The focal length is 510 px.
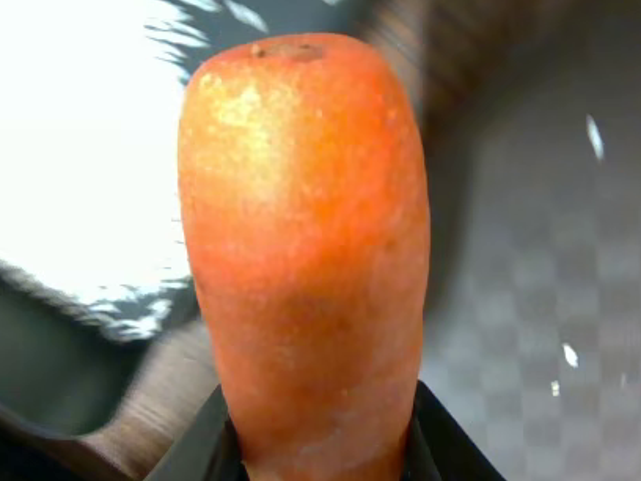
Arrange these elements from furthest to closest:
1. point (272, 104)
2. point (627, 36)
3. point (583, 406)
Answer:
point (583, 406) → point (627, 36) → point (272, 104)

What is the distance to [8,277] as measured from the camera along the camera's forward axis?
0.642 feet

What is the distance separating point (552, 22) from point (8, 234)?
0.196 m

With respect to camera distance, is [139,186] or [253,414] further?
[139,186]

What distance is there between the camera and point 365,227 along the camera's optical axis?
5.8 centimetres

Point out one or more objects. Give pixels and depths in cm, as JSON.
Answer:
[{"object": "carrot", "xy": [299, 242], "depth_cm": 5.7}]

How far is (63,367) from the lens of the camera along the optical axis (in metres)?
0.201

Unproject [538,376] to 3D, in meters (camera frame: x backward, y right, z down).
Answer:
(-0.170, 0.073, 0.045)

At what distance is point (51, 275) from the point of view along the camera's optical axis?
19.2 cm

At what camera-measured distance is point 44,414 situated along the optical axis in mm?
206

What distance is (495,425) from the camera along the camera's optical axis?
17.9cm

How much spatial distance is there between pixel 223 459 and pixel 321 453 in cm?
1.4

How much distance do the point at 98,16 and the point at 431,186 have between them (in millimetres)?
116

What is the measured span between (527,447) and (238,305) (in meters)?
0.157

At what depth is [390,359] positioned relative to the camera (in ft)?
0.224

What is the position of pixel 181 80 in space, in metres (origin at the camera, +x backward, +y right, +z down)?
(-0.159, -0.044, -0.050)

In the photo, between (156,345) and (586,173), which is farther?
(156,345)

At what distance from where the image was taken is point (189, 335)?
0.626ft
